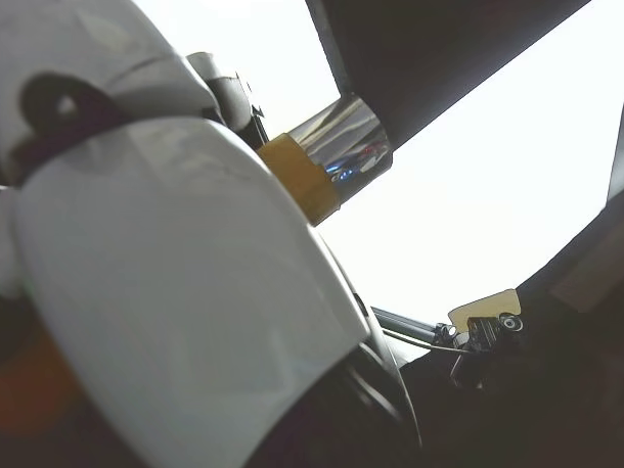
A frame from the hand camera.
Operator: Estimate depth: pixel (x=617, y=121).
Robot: approx. 18.6 inches
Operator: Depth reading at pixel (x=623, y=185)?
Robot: approx. 22.2 inches
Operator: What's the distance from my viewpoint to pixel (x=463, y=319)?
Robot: approx. 12.4 inches
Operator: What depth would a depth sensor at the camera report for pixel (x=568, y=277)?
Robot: approx. 64.5 inches
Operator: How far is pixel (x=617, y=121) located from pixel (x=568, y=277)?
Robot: approx. 59.4 inches
